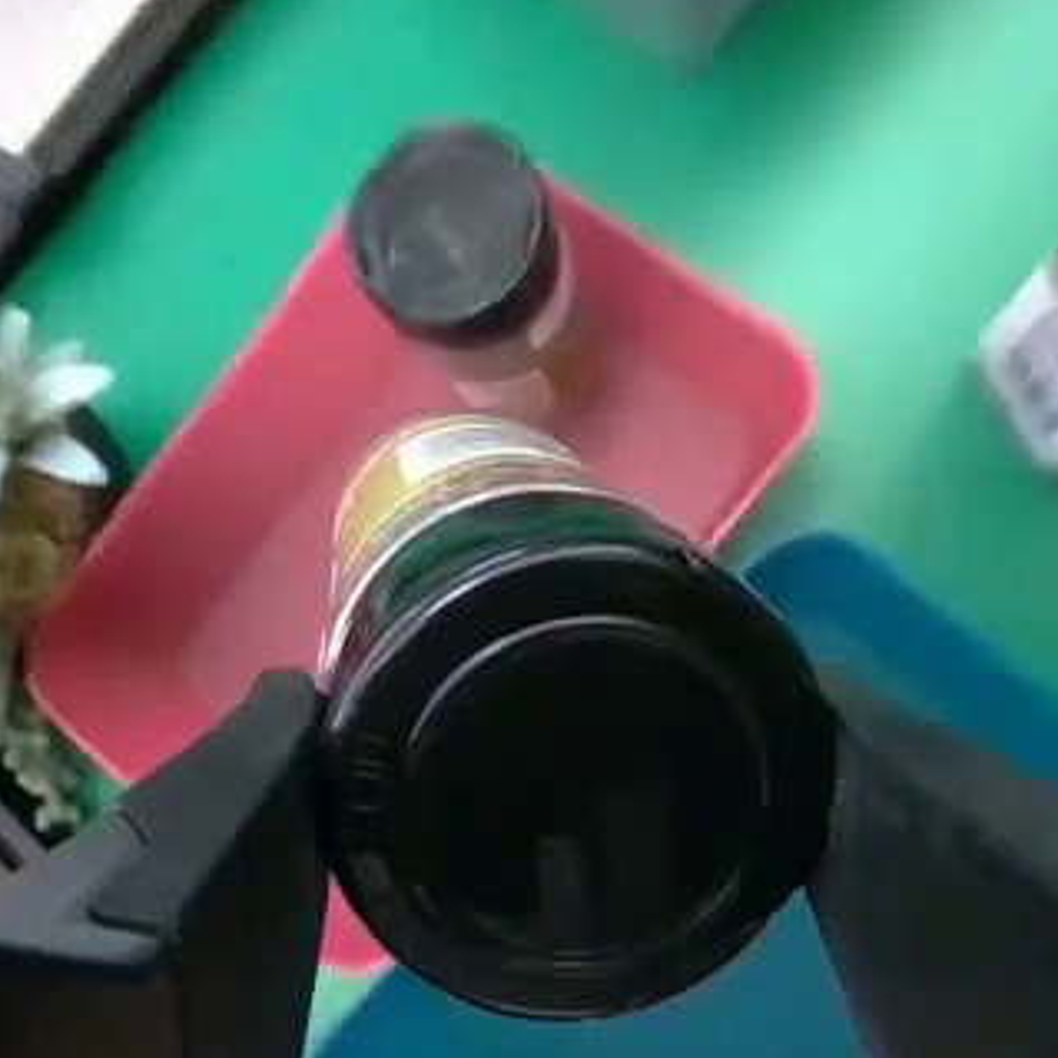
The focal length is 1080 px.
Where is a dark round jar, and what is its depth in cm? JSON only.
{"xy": [585, 731], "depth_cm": 8.5}
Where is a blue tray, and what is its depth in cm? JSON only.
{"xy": [737, 1056], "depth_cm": 29.2}
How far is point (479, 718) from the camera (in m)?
0.09
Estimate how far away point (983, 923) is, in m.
0.07
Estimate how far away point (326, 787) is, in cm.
8.7
